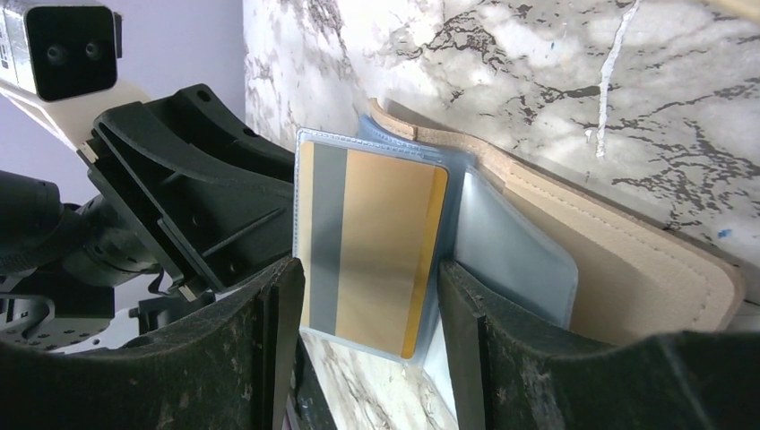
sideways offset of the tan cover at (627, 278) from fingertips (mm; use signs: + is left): -61
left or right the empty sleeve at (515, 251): right
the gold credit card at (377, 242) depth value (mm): 140
